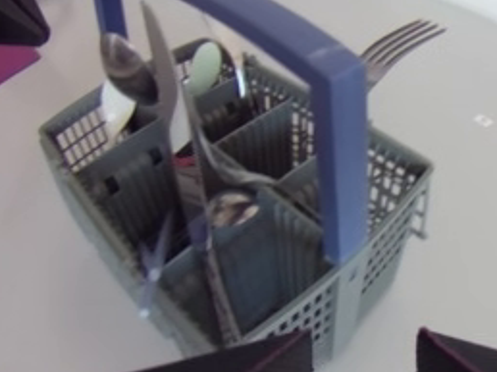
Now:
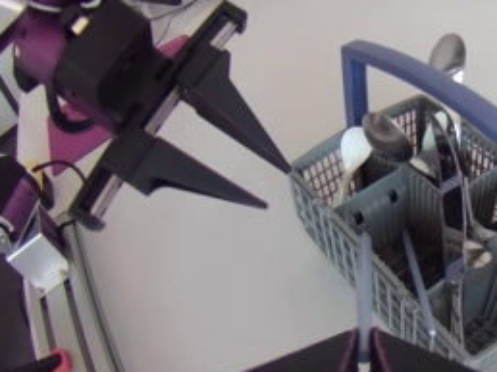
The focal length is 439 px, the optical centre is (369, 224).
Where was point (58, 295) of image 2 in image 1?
out of view
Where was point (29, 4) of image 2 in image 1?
out of view
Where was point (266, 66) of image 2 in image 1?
[79, 49]
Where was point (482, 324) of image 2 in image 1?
hidden
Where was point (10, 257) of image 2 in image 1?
out of view
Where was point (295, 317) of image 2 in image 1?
[68, 319]
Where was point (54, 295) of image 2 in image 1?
out of view
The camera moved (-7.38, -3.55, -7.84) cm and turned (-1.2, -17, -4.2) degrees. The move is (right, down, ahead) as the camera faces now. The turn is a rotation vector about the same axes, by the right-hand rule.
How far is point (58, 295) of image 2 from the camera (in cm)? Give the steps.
Match in image 1: out of view, so can't triangulate
Estimated depth ≈ 39.5 cm
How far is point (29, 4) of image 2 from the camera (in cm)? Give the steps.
Match in image 1: out of view, so can't triangulate
Estimated depth ≈ 18.3 cm
